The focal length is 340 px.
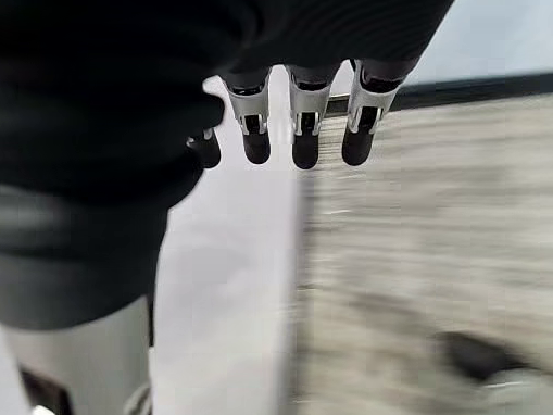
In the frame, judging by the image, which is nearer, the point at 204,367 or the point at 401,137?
the point at 204,367

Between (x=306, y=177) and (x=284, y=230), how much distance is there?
134 millimetres

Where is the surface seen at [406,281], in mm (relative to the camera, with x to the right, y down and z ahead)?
(234, 133, 611)

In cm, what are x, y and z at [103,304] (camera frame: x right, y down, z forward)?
(-3.1, 1.7, 6.1)

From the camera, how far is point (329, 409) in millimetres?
611

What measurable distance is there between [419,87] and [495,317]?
415 millimetres

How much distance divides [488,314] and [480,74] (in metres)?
0.395

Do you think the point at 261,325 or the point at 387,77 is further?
the point at 261,325

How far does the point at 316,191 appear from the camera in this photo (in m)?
0.724

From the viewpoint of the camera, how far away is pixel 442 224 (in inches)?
24.11

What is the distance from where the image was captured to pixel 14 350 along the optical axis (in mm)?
61

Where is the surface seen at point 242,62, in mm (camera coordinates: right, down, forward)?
(-9, -39, 93)

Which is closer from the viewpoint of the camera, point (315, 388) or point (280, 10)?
point (280, 10)

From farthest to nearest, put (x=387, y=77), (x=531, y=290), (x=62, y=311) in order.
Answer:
(x=531, y=290) → (x=387, y=77) → (x=62, y=311)

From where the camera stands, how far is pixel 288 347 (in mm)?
641

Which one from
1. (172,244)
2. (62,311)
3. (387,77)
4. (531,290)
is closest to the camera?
(62,311)

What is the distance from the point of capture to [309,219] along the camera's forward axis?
2.297ft

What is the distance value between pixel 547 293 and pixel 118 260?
644mm

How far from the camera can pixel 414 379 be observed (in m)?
0.563

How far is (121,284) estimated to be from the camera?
0.062m

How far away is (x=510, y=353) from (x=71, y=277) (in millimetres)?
635

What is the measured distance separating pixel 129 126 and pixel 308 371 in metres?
0.683

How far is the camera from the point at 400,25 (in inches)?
3.15
